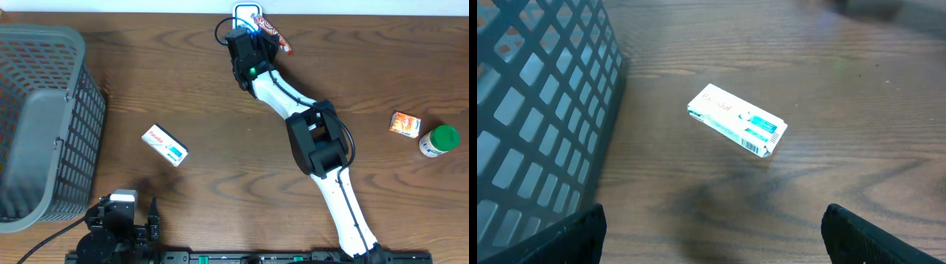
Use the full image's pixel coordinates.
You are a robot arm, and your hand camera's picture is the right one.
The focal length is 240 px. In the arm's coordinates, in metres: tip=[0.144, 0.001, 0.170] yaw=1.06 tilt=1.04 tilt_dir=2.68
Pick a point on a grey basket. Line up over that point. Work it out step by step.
Grey basket: at (534, 109)
Spot straight below the gripper: (726, 261)
Gap right in the picture ≈ -0.144 m
Gap up in the picture ≈ 0.093 m
Picture right, in the arm's axes = (cos(yaw), sin(yaw)) = (cos(1.06), sin(1.06)) = (0.489, 0.872)
Picture up, in the arm's axes = (-sin(yaw), cos(yaw)) = (-0.872, 0.489)
Move = gap right * picture right + gap up * picture up = -0.144 * (0.489, 0.872) + 0.093 * (-0.872, 0.489) = (-0.152, -0.080) m
Target = tip + move = (0.144, 0.001) + (-0.152, -0.080) = (-0.008, -0.079) m
Length of the move = sqrt((-0.152)^2 + (-0.080)^2) = 0.172 m
Lined up already (within 0.02 m)? 0.172 >= 0.02, so no
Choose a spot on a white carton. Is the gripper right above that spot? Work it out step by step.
White carton: at (737, 121)
Spot straight below the gripper: (726, 261)
Gap right in the picture ≈ 0.018 m
Gap up in the picture ≈ 0.159 m
Picture right, in the arm's axes = (cos(yaw), sin(yaw)) = (cos(1.06), sin(1.06)) = (0.489, 0.872)
Picture up, in the arm's axes = (-sin(yaw), cos(yaw)) = (-0.872, 0.489)
Move = gap right * picture right + gap up * picture up = 0.018 * (0.489, 0.872) + 0.159 * (-0.872, 0.489) = (-0.130, 0.093) m
Target = tip + move = (0.144, 0.001) + (-0.130, 0.093) = (0.014, 0.094) m
Length of the move = sqrt((-0.130)^2 + 0.093^2) = 0.160 m
Lined up (within 0.02 m)? 0.160 >= 0.02, so no
